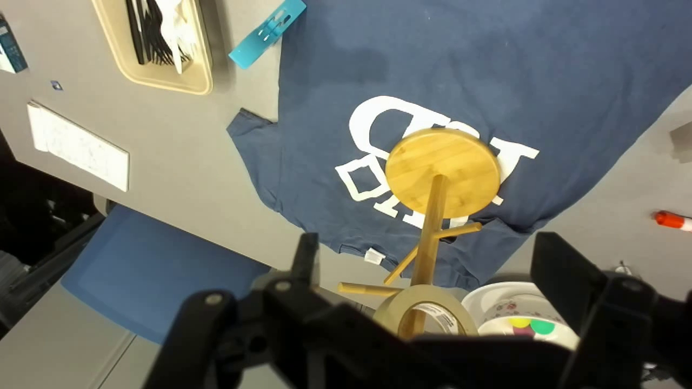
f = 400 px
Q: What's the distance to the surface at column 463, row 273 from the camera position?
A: 0.703 m.
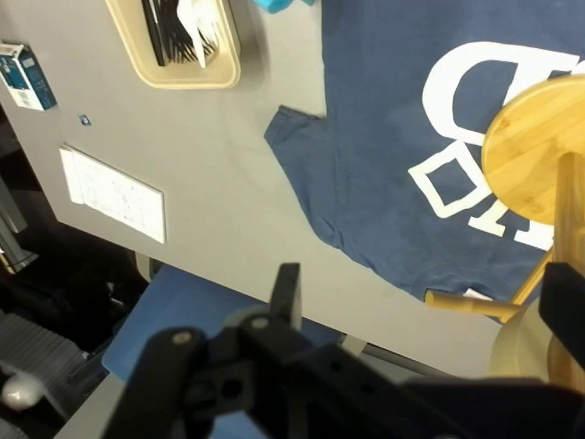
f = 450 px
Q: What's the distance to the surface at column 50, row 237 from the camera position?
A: 2.246 m.
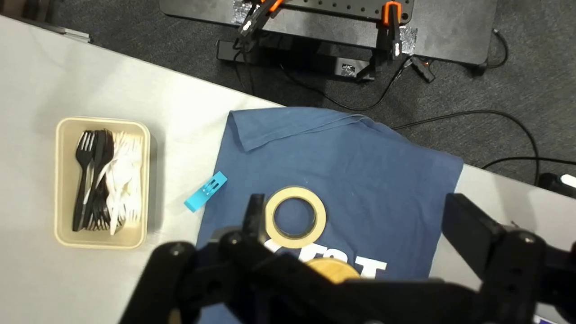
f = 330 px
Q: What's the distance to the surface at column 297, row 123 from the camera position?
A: 0.602 m.
